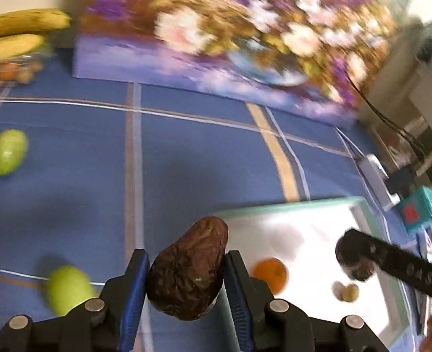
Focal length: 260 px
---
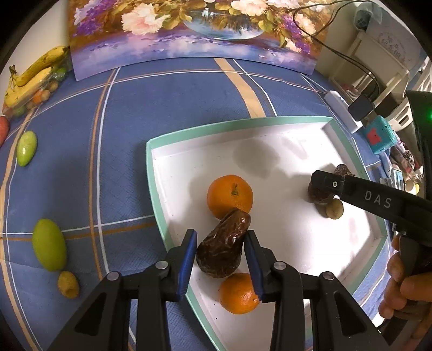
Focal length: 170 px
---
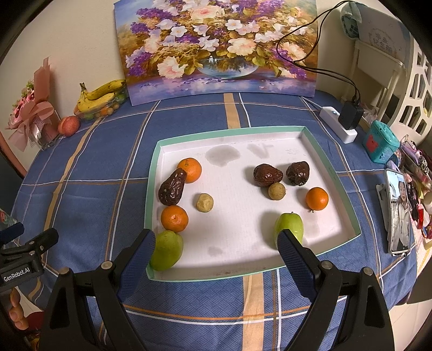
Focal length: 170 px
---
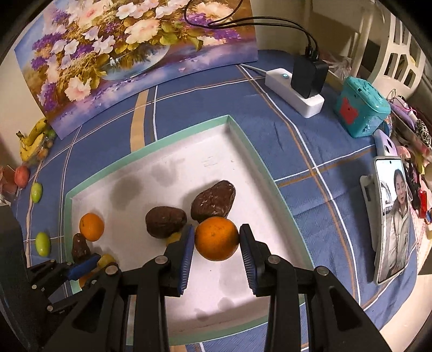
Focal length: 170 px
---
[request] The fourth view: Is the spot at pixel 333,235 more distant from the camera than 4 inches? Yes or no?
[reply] yes
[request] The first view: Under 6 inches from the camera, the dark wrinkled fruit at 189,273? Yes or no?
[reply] yes
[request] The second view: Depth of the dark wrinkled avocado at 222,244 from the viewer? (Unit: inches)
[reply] 3.9 inches
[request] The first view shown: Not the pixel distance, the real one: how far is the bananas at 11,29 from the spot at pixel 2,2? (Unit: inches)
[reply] 3.5 inches
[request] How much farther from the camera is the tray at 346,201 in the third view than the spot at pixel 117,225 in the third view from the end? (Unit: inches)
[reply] 2.7 inches
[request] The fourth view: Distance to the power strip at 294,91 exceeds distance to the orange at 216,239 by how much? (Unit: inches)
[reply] 4.1 inches
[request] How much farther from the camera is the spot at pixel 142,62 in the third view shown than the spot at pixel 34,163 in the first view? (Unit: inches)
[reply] 4.6 inches
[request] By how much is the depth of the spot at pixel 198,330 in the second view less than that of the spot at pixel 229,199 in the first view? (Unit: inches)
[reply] 7.4 inches
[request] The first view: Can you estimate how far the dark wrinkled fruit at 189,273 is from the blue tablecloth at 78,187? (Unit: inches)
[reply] 7.4 inches
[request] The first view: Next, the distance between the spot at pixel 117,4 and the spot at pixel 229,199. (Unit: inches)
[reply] 11.6 inches
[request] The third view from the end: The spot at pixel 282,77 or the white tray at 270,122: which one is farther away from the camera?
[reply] the spot at pixel 282,77
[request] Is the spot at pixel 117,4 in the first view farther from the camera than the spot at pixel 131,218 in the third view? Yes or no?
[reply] yes
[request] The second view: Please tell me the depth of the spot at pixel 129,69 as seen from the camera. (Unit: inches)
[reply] 8.0 inches
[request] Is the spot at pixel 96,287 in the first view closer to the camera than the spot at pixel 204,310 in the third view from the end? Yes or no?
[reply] no
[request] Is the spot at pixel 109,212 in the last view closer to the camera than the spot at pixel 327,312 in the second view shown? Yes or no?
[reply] no
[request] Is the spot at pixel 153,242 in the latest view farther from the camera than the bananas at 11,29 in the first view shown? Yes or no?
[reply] no
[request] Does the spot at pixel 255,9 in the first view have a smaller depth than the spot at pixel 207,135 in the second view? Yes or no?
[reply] no
